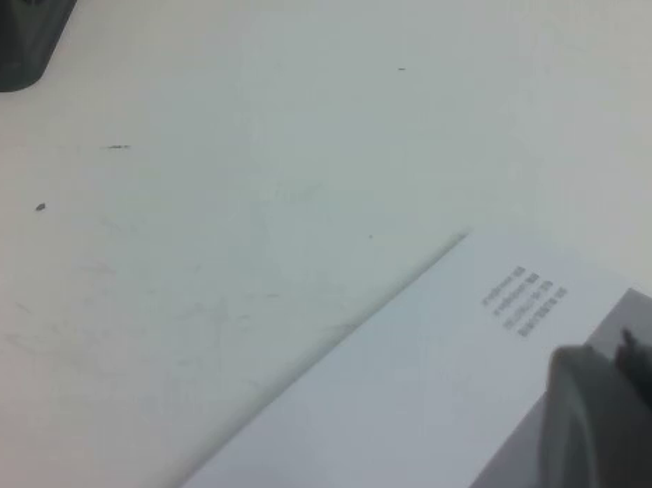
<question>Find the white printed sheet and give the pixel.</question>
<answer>[409, 415]</answer>
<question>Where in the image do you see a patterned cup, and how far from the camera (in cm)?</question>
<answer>Not found</answer>
